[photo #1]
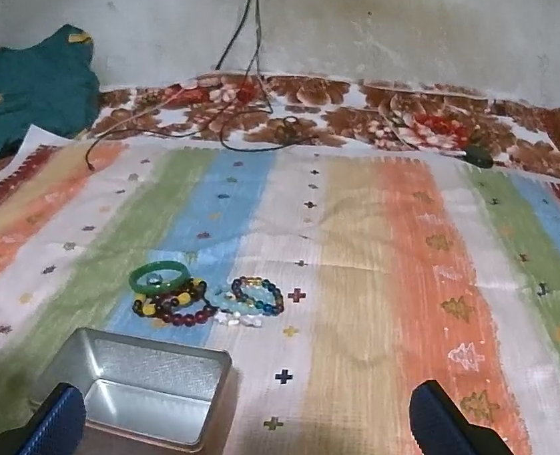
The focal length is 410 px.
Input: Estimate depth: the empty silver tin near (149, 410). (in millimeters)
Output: 320 millimetres.
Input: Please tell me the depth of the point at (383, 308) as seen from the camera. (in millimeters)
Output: 445 millimetres.
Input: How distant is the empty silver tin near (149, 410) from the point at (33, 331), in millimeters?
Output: 187 millimetres.
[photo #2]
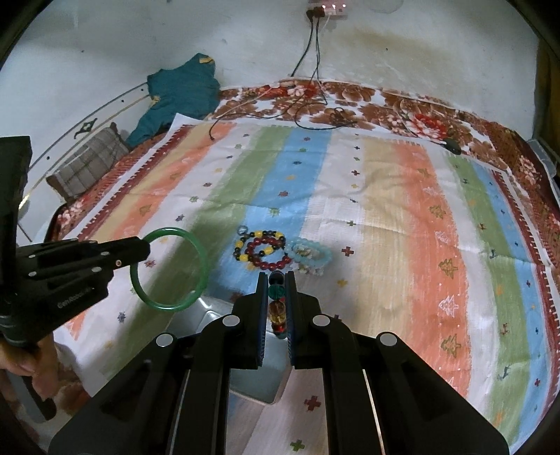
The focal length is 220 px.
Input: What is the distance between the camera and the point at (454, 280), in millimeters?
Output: 269 millimetres.
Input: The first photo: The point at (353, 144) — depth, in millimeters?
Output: 891 millimetres.
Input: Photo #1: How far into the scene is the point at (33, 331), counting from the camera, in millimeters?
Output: 394 millimetres.
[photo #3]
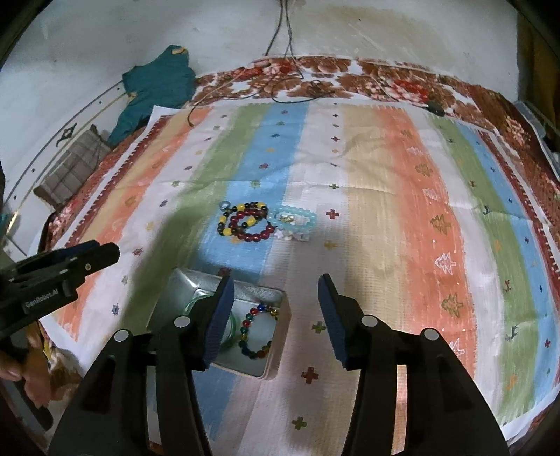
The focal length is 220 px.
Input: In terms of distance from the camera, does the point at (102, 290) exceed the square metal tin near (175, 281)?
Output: Yes.
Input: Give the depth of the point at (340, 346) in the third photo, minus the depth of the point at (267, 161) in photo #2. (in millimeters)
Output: -458 millimetres.
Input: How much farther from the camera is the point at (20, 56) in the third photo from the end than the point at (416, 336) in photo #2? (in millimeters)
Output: 849 millimetres.
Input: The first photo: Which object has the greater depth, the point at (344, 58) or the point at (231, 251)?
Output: The point at (344, 58).
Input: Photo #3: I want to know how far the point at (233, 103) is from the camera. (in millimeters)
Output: 654 millimetres.
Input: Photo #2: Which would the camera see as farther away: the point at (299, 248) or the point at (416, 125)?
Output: The point at (416, 125).
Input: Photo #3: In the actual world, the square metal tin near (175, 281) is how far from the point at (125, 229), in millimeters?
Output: 264 millimetres.
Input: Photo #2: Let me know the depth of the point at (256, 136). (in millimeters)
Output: 626 millimetres.
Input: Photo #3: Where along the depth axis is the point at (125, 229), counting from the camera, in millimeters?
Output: 383 millimetres.
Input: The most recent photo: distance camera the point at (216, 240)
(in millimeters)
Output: 336 millimetres.
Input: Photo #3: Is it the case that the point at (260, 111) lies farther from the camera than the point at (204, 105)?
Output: No.
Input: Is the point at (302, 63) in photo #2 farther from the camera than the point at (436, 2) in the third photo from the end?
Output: No.
